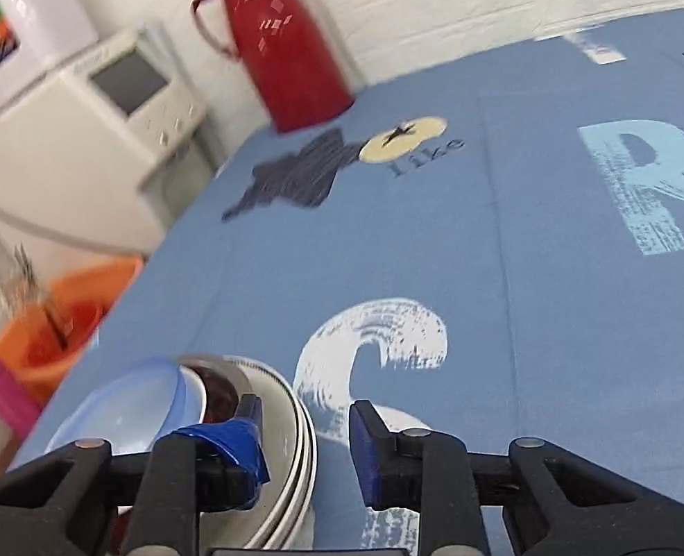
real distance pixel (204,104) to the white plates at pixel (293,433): 78.5 centimeters
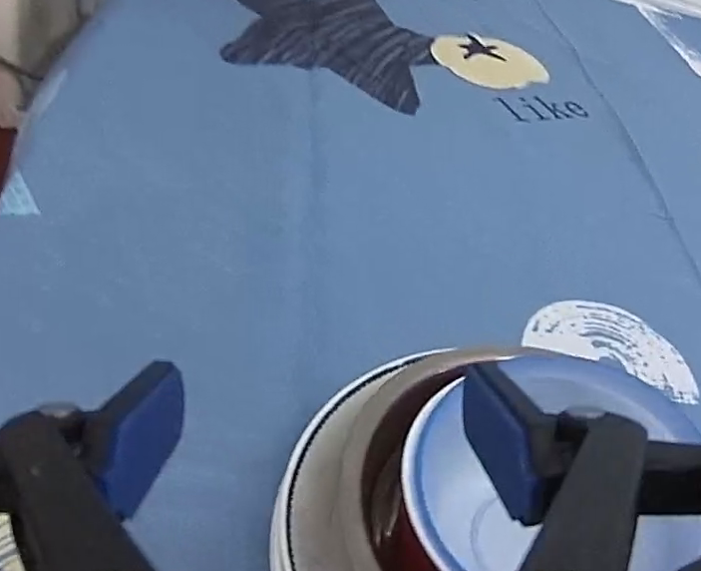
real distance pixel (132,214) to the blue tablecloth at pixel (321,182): 11.6 centimeters
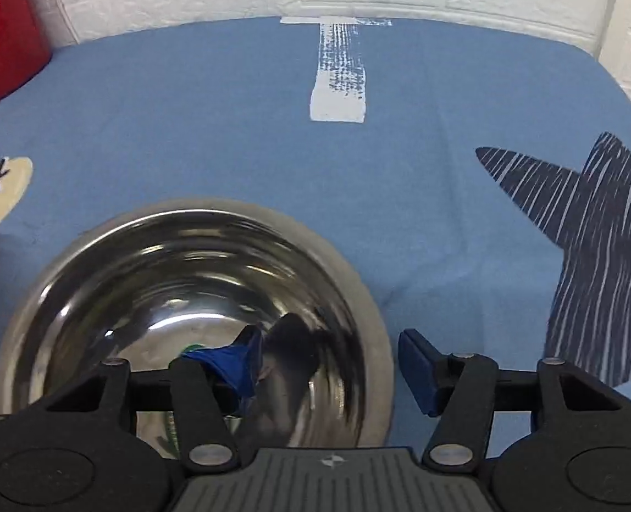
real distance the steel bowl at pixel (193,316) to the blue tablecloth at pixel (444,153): 21.2 centimeters
